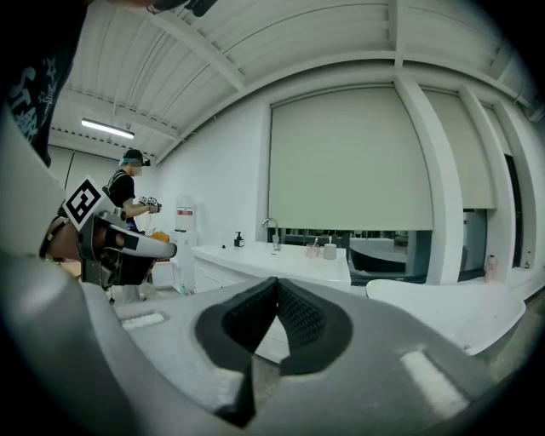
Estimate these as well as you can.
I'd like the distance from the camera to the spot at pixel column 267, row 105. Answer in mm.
Close to 1400 mm.

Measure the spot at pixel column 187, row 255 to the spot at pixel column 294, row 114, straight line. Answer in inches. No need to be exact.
Around 88 in, point to point.

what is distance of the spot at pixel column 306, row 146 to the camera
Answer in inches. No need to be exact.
48 in from the camera.

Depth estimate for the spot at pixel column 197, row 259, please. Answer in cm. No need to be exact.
Around 85 cm.

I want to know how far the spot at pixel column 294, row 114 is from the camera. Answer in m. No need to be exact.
About 1.32 m.

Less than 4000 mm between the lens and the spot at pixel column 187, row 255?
yep

